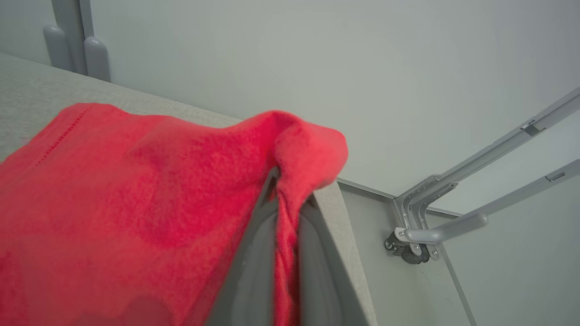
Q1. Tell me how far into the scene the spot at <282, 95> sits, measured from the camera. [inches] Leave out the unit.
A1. 20.5

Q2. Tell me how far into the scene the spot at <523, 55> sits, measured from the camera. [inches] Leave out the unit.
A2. 17.9

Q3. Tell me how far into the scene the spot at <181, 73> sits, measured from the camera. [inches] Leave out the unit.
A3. 18.3

